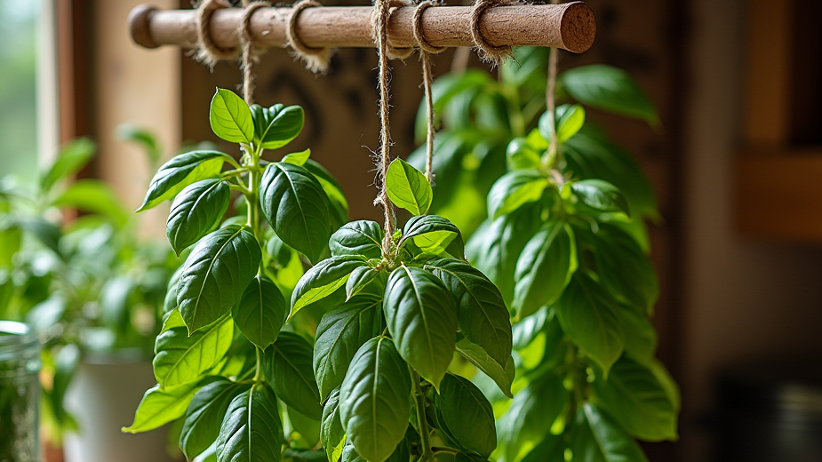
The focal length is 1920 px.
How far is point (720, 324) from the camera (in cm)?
186.9
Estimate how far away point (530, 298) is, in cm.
116.3
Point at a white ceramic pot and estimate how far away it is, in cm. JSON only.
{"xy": [105, 420], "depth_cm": 145.3}
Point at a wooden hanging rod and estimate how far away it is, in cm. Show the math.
Position in the image: (358, 27)
Edge pixels: (129, 27), (595, 27)
Apparent span = 595 − 129 = 466 px
True span ≈ 27.4 cm
Distance = focal length × true span / apparent span = 1920 × 27.4 / 466 = 112.9 cm
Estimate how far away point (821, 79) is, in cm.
186.9
